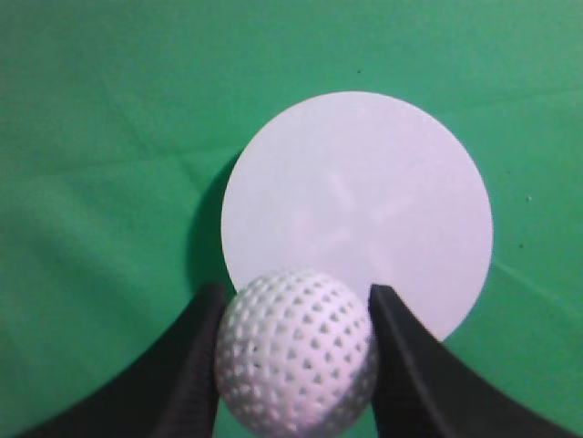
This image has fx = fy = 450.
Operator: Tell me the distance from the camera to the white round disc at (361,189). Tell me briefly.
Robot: Its depth is about 0.195 m.
